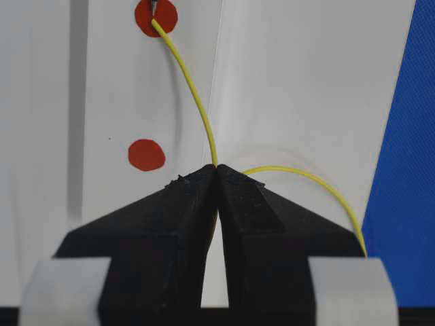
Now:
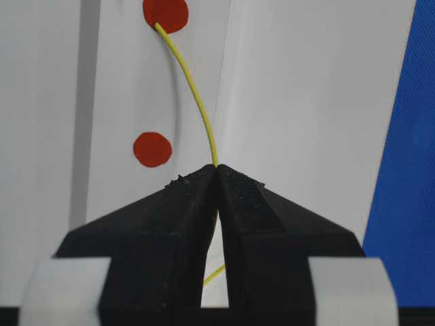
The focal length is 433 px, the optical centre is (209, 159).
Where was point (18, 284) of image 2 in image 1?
[18, 182]
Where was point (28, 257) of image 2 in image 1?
[27, 152]
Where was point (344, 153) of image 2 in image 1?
[362, 31]
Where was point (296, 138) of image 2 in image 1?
[311, 14]
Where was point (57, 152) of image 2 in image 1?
[53, 34]
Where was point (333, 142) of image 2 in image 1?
[351, 18]
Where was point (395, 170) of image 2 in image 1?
[418, 51]
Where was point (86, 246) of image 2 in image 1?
on the gripper
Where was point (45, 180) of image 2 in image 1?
[41, 66]
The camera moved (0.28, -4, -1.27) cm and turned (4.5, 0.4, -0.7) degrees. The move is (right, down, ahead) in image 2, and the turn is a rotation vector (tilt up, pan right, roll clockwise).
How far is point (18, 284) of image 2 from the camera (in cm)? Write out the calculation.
In image 1: (18, 182)
Lens distortion: small
With the camera's turn undone = (18, 182) rotated by (-4.5, -0.4, 0.7) degrees = (13, 214)
Shift in y = 214 - 284 = -70 px
Pixels from centre = 214 - 159 = 55 px
Depth = (focal length * move down - pixels from centre * move ahead) / shift = (433 * (-4) - 55 * (-1.27)) / (-70) = (-1732 - (-69.85)) / (-70) = -1662.15 / (-70) = 23.7 cm
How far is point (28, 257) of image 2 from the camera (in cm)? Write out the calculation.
In image 1: (27, 152)
Lens distortion: small
With the camera's turn undone = (27, 152) rotated by (-4.5, -0.4, 0.7) degrees = (23, 184)
Shift in y = 184 - 257 = -73 px
Pixels from centre = 184 - 159 = 25 px
Depth = (focal length * move down - pixels from centre * move ahead) / shift = (433 * (-4) - 25 * (-1.27)) / (-73) = (-1732 - (-31.75)) / (-73) = -1700.25 / (-73) = 23.3 cm
